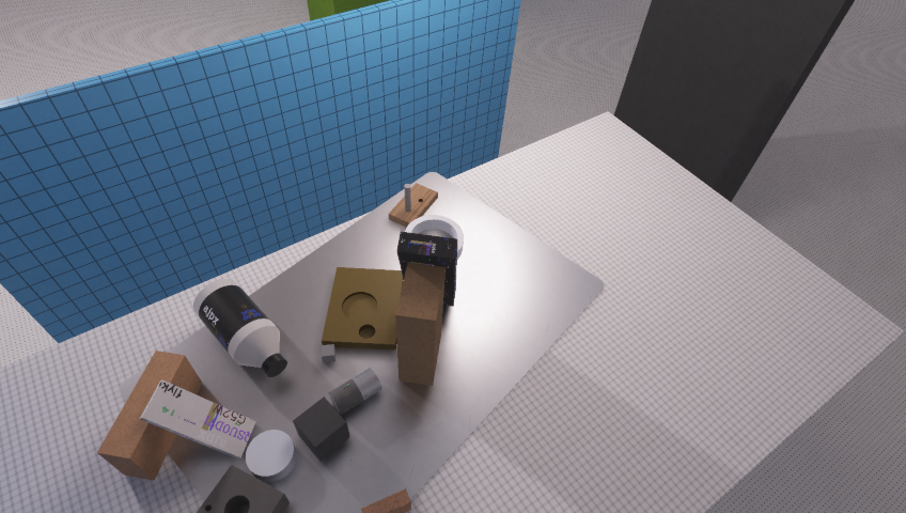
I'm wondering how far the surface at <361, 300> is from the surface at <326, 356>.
10.6 centimeters

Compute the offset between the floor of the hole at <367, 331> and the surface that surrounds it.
1.0 centimeters

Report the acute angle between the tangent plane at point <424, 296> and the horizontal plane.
0°

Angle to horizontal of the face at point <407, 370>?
90°

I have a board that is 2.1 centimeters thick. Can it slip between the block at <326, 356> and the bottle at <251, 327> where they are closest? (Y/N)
Y

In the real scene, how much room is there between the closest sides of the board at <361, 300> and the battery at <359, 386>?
4.2 centimeters

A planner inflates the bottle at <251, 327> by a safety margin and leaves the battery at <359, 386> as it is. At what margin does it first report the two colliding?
6.9 centimeters

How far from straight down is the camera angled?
40°

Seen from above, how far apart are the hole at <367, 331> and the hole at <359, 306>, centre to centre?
4.6 centimeters

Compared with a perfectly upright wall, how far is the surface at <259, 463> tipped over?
90°

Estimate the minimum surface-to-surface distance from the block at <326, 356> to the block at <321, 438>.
7.3 centimeters

